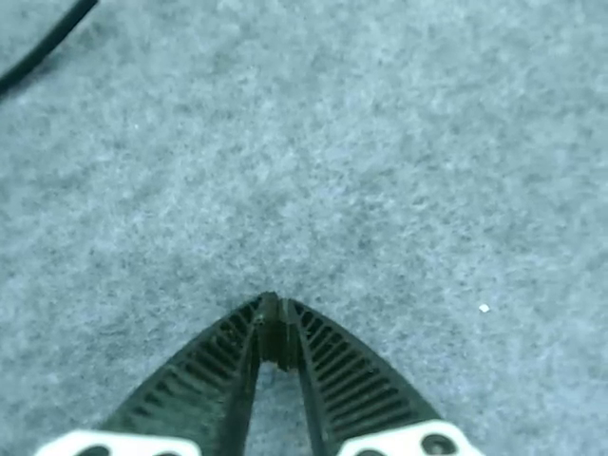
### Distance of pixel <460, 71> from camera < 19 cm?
yes

